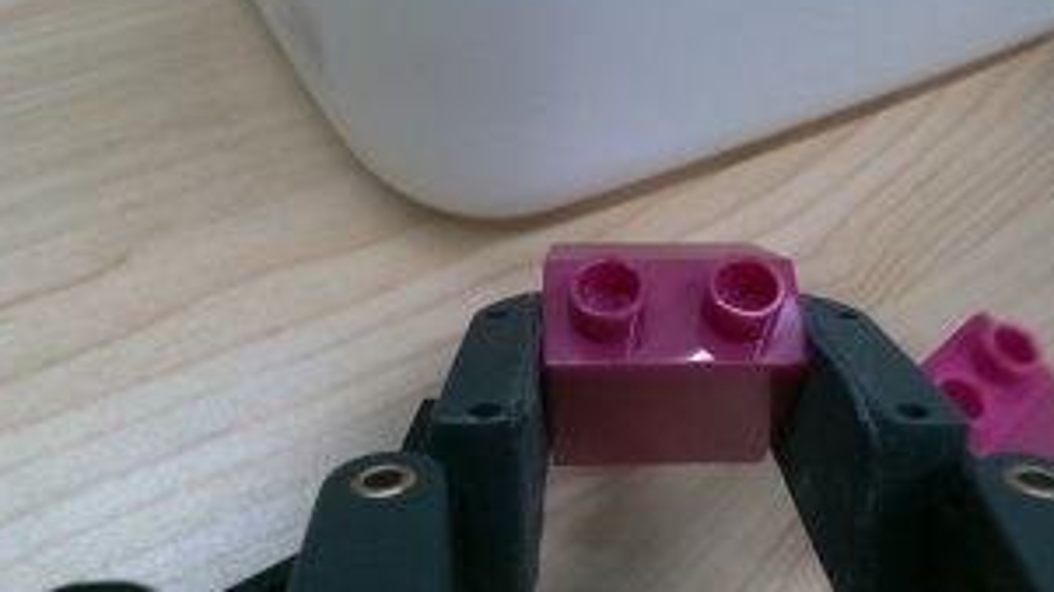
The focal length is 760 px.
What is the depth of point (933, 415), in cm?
7.3
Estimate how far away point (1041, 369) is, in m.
0.123
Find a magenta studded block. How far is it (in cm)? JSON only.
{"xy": [674, 320], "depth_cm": 9.2}
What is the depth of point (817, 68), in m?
0.161
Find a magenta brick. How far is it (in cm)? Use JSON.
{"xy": [989, 366], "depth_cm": 11.9}
